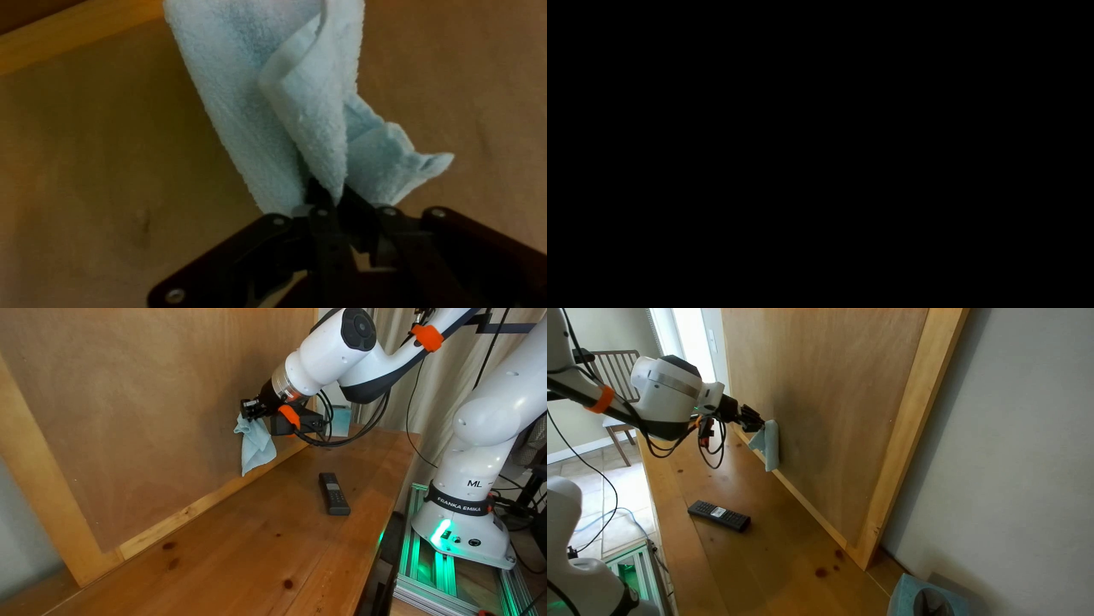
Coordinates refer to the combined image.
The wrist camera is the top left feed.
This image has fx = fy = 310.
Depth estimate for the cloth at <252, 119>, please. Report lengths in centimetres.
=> The distance from the camera to the cloth at <252, 119> is 16.2 centimetres.
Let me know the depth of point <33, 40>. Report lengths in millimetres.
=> The estimated depth of point <33, 40> from the camera is 288 millimetres.
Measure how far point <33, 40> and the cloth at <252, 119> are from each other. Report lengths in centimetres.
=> Straight-line distance, point <33, 40> to the cloth at <252, 119>: 26.0 centimetres.
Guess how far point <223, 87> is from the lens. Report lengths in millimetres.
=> The distance between the lens and point <223, 87> is 162 millimetres.
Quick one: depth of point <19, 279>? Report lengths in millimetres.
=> The camera is separated from point <19, 279> by 254 millimetres.
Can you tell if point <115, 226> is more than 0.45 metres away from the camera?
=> no
